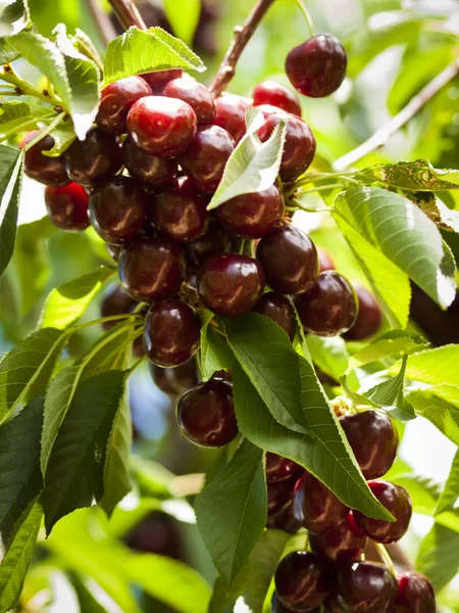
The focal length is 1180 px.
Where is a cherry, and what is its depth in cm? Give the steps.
Position in the image: (371, 440)
Edges: (362, 411), (383, 475)
Size in the image = sqrt((383 - 362)^2 + (475 - 411)^2) = 67 px
Real size ≈ 2.5 cm
Distance = focal length * real size / size in the image = 1180 * 2.5 / 67 = 44.0 cm
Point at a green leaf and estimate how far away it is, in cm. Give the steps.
Position in the image: (234, 511)
Edges: (227, 586), (247, 440)
Size in the image = sqrt((247 - 227)^2 + (586 - 440)^2) = 147 px
Real size ≈ 5.4 cm
Distance = focal length * real size / size in the image = 1180 * 5.4 / 147 = 43.3 cm
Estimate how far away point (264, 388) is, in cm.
40.9
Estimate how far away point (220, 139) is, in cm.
43.5
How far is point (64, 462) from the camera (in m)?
0.45
